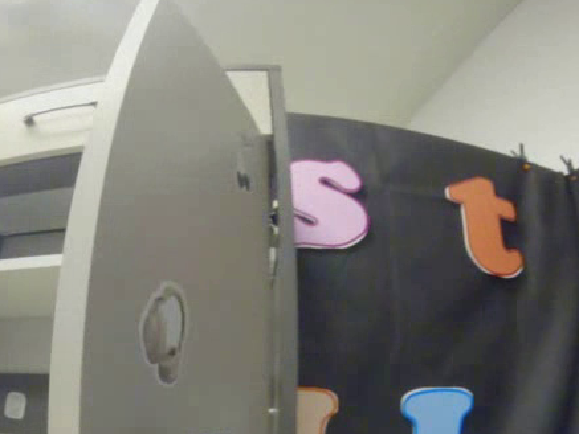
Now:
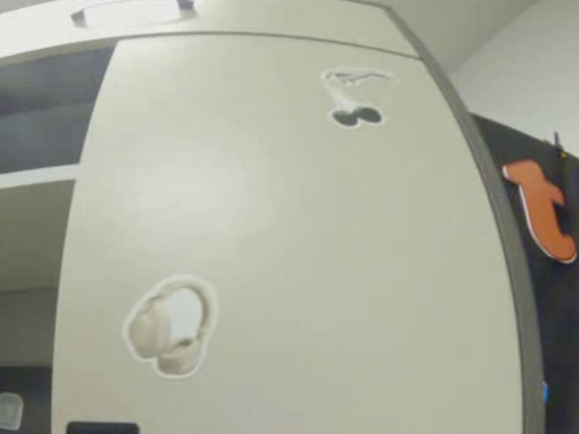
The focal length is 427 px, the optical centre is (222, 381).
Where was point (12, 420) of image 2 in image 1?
[18, 411]
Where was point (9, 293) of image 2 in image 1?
[17, 319]
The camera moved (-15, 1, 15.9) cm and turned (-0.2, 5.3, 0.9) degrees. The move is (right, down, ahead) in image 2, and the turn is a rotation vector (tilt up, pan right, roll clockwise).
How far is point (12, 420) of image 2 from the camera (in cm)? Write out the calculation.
Same point in image 1: (18, 411)
Lens distortion: too large to triangulate
Estimated depth: about 47.8 cm
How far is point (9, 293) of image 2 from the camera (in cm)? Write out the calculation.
Same point in image 1: (17, 319)
Lens distortion: too large to triangulate
Estimated depth: about 48.3 cm
